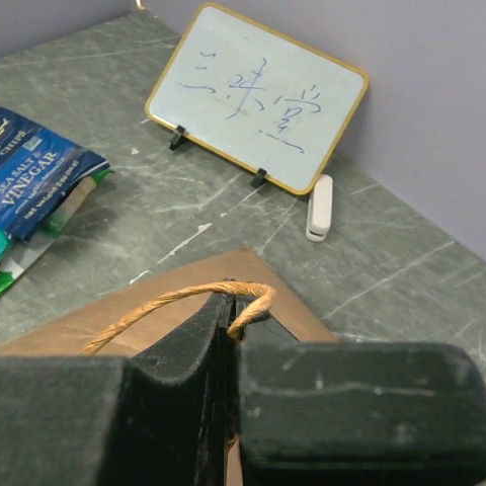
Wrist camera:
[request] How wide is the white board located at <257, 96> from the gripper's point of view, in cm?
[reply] around 20.8 centimeters
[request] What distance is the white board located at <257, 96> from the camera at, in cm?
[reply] around 61.5 centimeters
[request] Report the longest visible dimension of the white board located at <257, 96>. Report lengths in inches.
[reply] around 11.7 inches
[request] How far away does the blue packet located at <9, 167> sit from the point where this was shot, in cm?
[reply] around 50.6 centimeters
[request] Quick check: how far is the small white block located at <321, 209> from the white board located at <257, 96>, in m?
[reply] around 0.204 meters
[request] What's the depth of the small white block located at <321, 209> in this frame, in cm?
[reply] around 57.2 centimeters
